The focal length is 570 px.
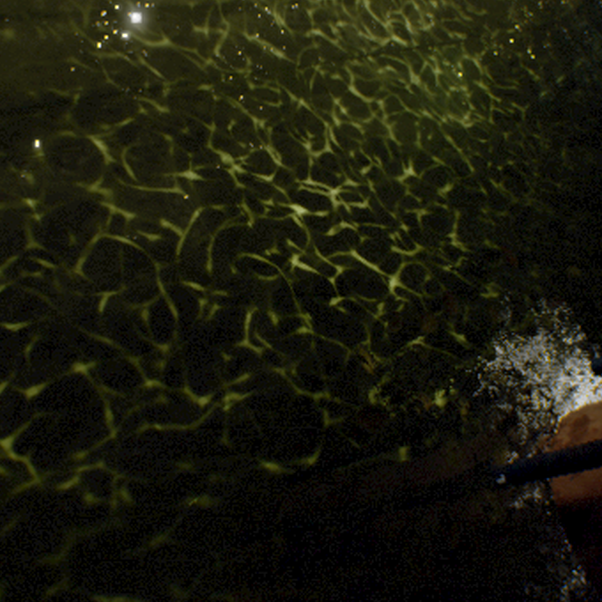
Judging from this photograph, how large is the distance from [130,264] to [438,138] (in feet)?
23.2

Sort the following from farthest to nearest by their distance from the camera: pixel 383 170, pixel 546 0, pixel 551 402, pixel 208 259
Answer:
pixel 546 0
pixel 383 170
pixel 551 402
pixel 208 259

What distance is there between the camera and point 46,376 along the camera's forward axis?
583 centimetres

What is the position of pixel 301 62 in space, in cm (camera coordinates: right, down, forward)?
(2, -431, 984)

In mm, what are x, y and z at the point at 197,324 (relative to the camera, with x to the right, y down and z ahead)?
(-1277, 269, 6955)

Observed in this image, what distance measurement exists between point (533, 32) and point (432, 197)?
8.01m

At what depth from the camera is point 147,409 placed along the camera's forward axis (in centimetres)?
620

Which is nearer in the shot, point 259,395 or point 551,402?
point 259,395

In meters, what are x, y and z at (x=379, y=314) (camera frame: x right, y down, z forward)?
(1.14, 0.16, 8.40)

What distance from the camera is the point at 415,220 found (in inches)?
393

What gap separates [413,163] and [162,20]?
5129 mm

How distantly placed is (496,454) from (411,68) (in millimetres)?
10940

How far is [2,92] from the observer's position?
6.54m

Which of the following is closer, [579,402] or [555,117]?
[579,402]

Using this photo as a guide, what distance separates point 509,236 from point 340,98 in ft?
13.5

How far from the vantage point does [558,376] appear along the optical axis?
138 inches

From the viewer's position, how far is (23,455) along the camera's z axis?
544 centimetres

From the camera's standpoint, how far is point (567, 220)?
1229 cm

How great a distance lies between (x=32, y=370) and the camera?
19.0 feet

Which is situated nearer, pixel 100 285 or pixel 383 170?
pixel 100 285

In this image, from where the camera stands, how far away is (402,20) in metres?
12.3

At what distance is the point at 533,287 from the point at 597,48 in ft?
20.0

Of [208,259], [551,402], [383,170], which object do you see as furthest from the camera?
[383,170]
